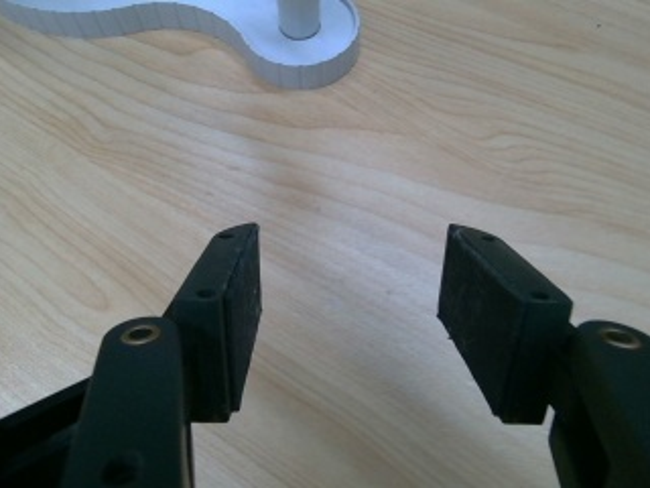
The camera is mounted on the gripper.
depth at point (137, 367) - 6.1 centimetres
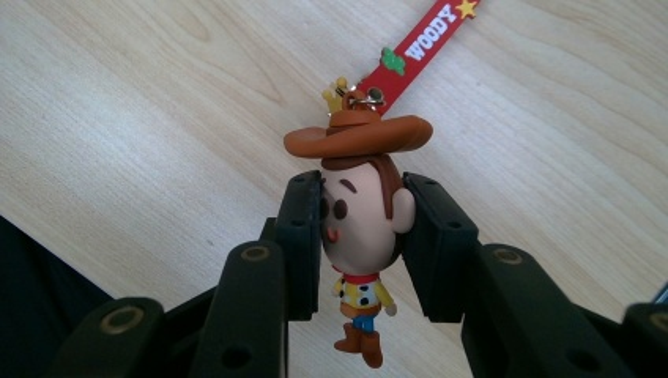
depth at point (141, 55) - 17.1 centimetres
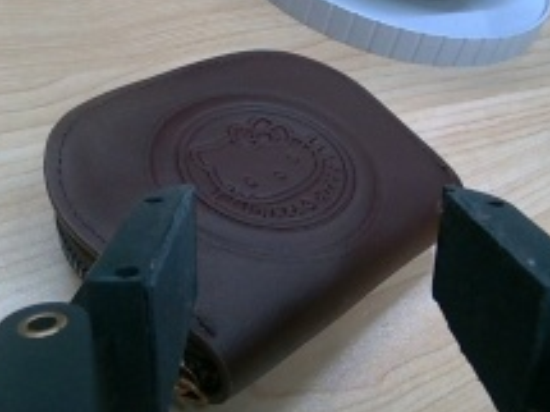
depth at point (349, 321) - 15.9 centimetres
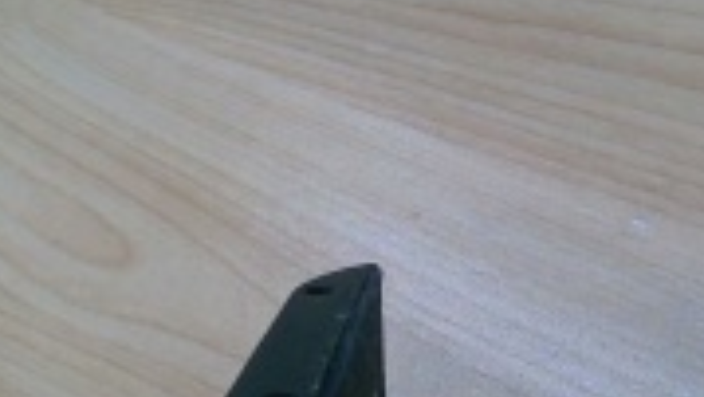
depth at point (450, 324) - 13.1 centimetres
